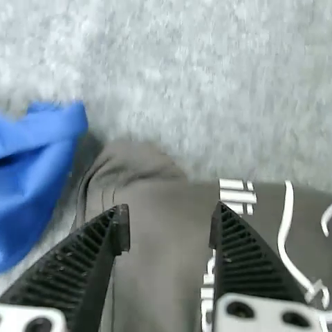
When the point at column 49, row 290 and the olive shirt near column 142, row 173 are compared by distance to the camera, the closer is the point at column 49, row 290.
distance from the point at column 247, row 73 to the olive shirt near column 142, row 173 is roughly 3.1 inches
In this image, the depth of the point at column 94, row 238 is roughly 4.3 inches.
